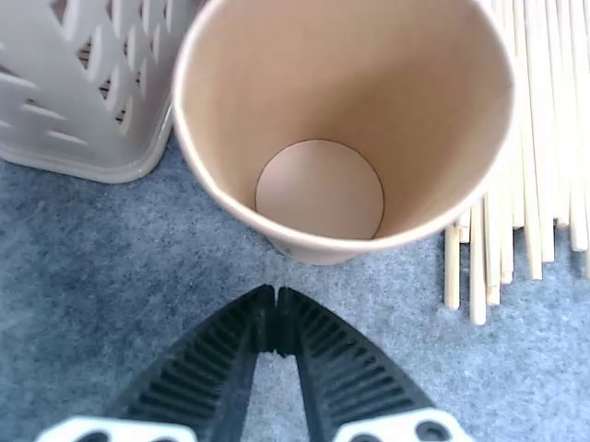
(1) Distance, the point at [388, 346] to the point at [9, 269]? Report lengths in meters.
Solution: 0.145
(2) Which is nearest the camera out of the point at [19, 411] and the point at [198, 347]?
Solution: point at [198, 347]
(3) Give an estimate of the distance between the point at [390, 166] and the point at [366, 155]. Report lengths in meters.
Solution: 0.017
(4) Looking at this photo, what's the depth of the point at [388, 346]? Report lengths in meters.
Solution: 0.160
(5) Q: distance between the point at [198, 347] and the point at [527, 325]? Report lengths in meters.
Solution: 0.131
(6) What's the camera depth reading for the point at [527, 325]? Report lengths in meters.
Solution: 0.164
